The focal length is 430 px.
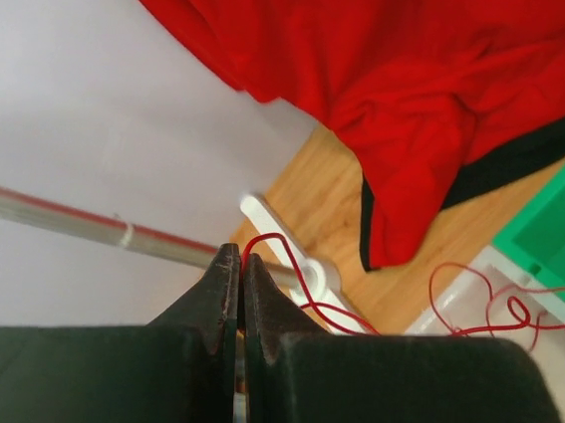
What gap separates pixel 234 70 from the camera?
46.1cm

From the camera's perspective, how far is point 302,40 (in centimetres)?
43.3

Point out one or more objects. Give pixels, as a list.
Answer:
- thin red cable [304,288]

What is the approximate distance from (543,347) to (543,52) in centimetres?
24.9

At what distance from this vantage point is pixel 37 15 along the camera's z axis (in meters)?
0.387

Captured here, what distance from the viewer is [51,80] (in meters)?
0.425

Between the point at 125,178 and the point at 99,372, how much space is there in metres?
0.536

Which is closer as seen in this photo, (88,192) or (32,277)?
(88,192)

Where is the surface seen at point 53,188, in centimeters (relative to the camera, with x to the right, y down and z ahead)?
(-27.8, -2.8, 49.8)

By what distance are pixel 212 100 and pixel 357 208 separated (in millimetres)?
219

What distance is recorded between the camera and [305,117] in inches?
23.47

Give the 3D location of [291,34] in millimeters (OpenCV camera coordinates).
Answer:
(8, -177, 428)

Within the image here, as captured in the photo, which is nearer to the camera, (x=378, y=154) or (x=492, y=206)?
(x=492, y=206)

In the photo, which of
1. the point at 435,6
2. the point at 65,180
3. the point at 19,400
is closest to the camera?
the point at 19,400

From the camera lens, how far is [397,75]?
0.455 metres

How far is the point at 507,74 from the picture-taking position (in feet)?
1.319

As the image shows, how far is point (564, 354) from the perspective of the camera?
0.340 meters
